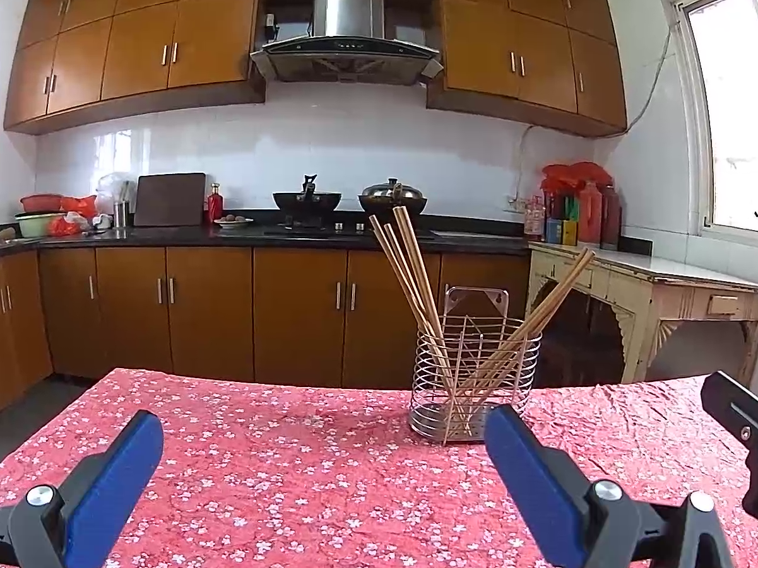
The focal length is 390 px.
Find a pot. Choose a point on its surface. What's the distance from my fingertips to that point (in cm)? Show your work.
Where the fingertips would meet: at (324, 401), depth ≈ 13.1 cm
Pot: at (380, 198), depth ≈ 165.2 cm
Forward = object depth - fingertip depth = 165.2 - 13.1 = 152.1 cm
Right of the fingertips ≈ 24.3 cm
Down from the fingertips ≈ -47.7 cm
Distance = √(forward² + right² + down²) = √(152.1² + 24.3² + (-47.7)²) = 161.2 cm
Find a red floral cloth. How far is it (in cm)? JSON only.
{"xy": [303, 553], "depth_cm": 25.4}
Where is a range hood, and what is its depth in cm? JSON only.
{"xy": [345, 47], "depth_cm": 143.4}
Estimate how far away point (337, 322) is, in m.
1.569
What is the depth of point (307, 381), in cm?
164.1
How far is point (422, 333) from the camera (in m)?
0.417
